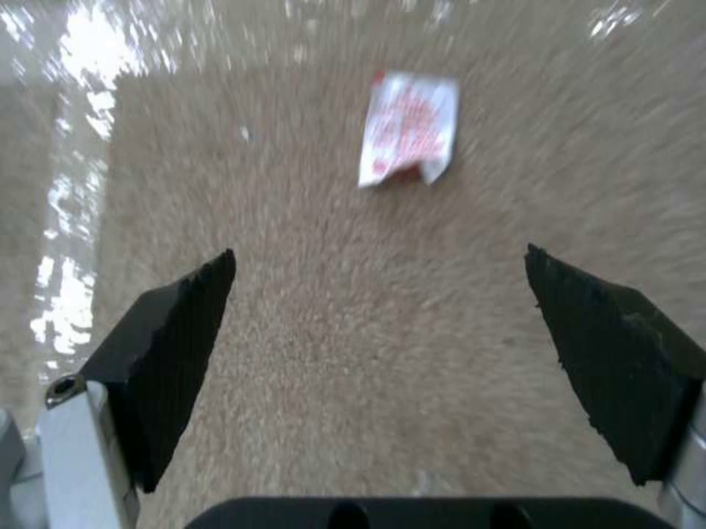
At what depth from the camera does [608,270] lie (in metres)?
0.175

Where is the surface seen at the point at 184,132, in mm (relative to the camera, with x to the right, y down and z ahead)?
(-108, -62, 225)

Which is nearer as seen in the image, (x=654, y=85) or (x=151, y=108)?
(x=654, y=85)

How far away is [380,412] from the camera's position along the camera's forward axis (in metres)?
0.187

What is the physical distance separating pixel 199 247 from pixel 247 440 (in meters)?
0.090

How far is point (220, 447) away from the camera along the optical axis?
20.0 centimetres

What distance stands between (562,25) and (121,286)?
280 millimetres

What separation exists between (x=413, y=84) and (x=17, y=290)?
275 mm

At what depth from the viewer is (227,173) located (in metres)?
0.216

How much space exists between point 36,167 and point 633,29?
14.54 inches

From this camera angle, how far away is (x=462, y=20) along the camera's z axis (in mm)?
200

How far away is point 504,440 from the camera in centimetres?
17.5

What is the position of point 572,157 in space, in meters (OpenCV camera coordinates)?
(0.112, -0.041, 0.183)

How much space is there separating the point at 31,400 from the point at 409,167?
0.861 feet

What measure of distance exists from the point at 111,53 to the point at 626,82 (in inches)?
12.32

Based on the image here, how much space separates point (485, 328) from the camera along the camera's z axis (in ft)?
0.597

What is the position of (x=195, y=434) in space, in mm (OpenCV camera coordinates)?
(-92, 75, 205)

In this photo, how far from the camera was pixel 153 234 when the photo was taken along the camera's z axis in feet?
0.727

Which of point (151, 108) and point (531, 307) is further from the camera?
point (151, 108)

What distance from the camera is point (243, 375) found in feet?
0.663

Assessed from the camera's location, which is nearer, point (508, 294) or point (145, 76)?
point (508, 294)
